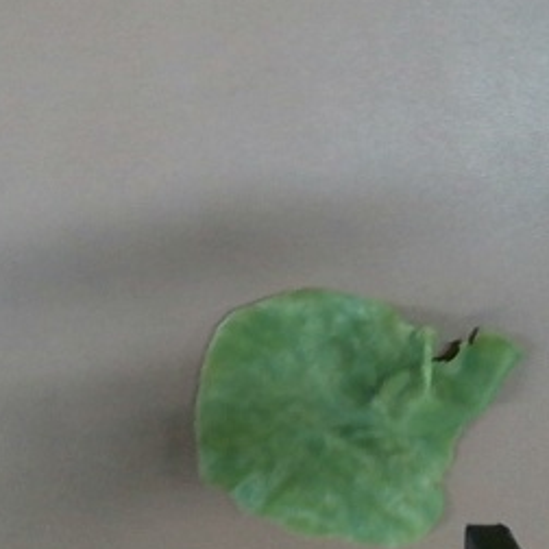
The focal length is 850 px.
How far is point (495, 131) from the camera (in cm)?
33.3
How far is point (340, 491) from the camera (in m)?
0.35
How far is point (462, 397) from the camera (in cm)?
34.3
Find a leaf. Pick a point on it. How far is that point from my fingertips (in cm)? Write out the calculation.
Where the fingertips would meet: pixel (220, 539), depth ≈ 16.4 cm
Leaf: pixel (336, 415), depth ≈ 35.0 cm
Forward = object depth − fingertip depth = 35.0 − 16.4 = 18.6 cm
Right of the fingertips ≈ 3.6 cm
Down from the fingertips ≈ 1.6 cm
Distance = √(forward² + right² + down²) = √(18.6² + 3.6² + 1.6²) = 19.0 cm
